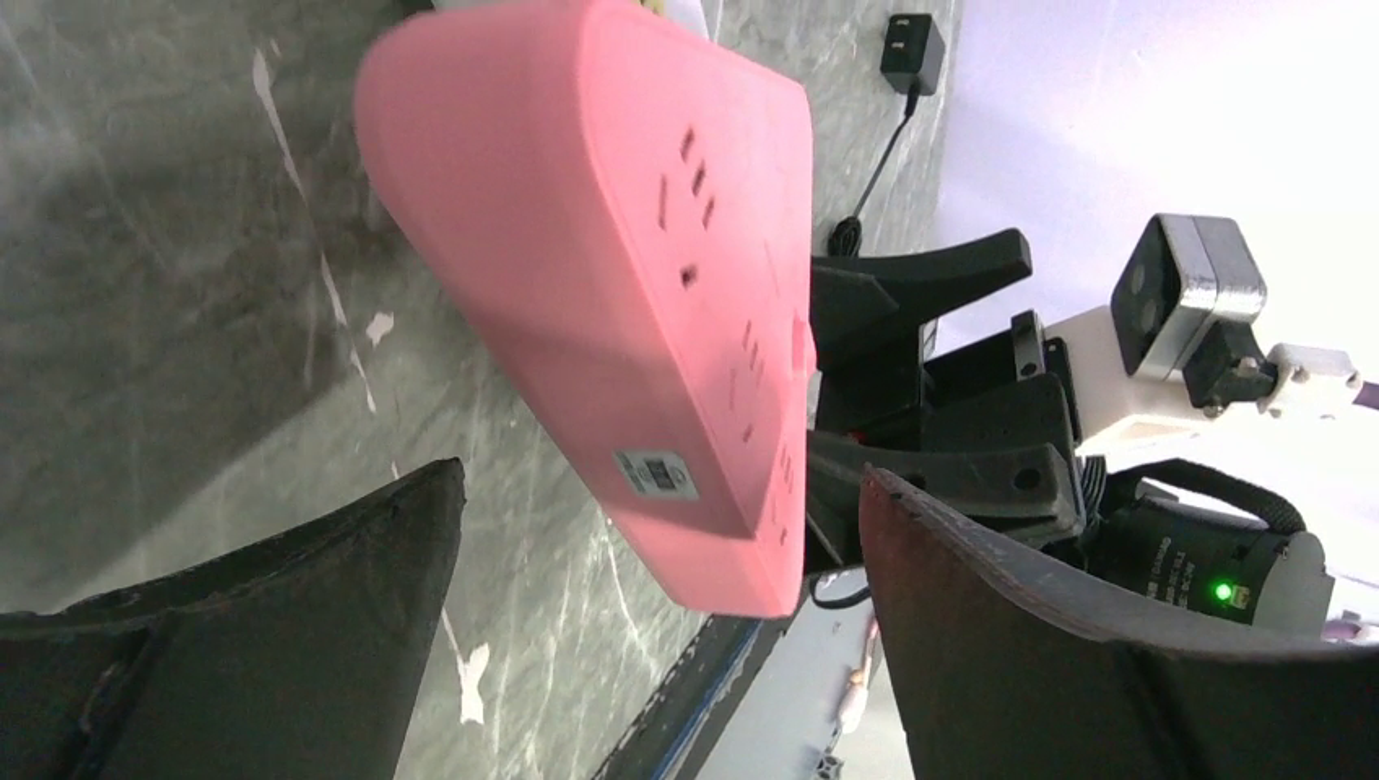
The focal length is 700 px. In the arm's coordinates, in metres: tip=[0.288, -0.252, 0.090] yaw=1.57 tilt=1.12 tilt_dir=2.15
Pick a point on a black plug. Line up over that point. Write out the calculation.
Black plug: pixel (911, 56)
Where the gripper would land: (658, 476)
Offset right in the image ≈ 0.365 m
Offset up in the image ≈ 0.109 m
Image right, in the arm's axes = (cos(yaw), sin(yaw)) = (cos(1.57), sin(1.57)) = (0.001, 1.000)
Image up, in the arm's axes = (-sin(yaw), cos(yaw)) = (-1.000, 0.001)
Move = offset right * image right + offset up * image up = 0.365 * (0.001, 1.000) + 0.109 * (-1.000, 0.001) = (-0.109, 0.365) m
Goal = tip + move = (0.288, -0.252) + (-0.109, 0.365) = (0.179, 0.113) m
Length of the move = sqrt((-0.109)^2 + 0.365^2) = 0.381 m
Lined up already (within 0.02 m)? 0.381 >= 0.02, so no
